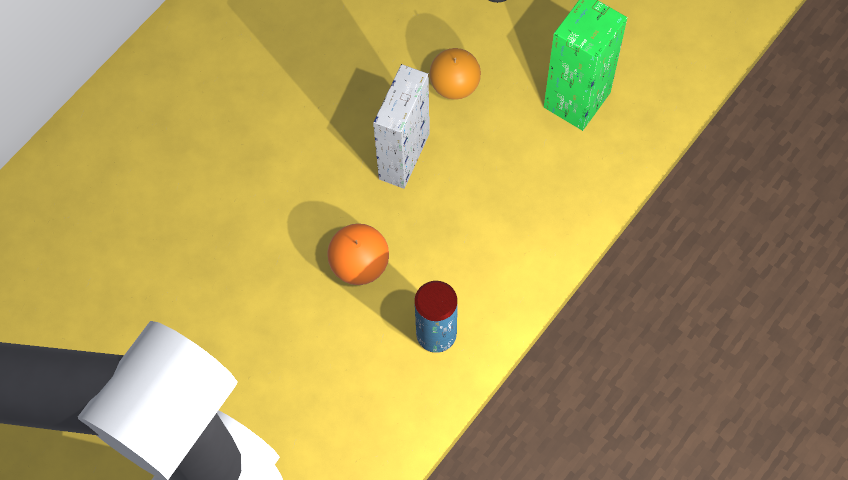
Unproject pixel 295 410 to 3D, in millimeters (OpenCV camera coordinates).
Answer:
(-165, 219, 1879)

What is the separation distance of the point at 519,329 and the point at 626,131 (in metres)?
0.33

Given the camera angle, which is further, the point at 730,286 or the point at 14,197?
the point at 730,286

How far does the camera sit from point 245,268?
76.94 inches

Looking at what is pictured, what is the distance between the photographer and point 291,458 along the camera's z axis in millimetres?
1856

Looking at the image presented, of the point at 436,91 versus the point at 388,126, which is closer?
the point at 388,126

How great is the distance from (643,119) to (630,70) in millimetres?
78

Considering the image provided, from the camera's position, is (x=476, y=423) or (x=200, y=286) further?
(x=476, y=423)

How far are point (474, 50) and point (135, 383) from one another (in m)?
0.88

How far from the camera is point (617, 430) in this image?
2522mm

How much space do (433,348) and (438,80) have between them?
1.234 ft

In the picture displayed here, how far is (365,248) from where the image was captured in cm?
188.4

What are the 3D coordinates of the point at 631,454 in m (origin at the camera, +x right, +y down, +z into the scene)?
(0.356, 0.368, 2.506)

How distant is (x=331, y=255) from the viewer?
189.8 cm

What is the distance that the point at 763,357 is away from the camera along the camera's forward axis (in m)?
2.57

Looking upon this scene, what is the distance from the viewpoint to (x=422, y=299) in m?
1.79

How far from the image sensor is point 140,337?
4.656 ft

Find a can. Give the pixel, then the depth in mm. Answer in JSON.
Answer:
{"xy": [436, 316], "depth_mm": 1784}
